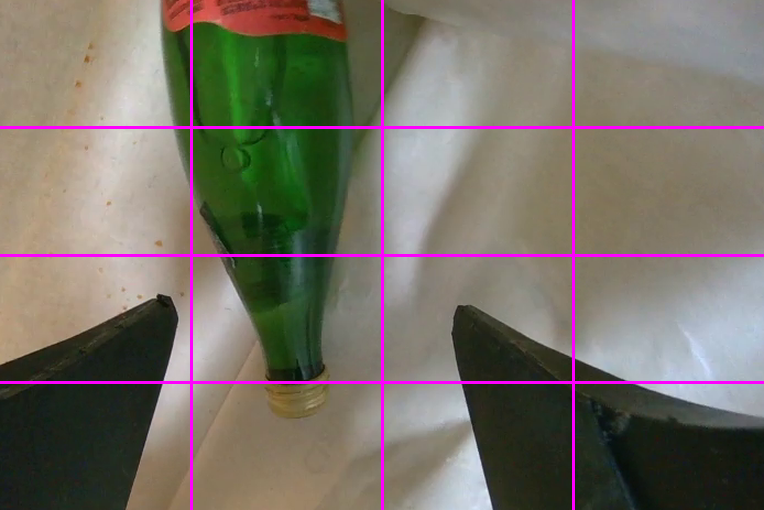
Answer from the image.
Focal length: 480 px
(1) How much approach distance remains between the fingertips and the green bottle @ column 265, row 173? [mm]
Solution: 39
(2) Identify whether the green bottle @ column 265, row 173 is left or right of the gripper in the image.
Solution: left
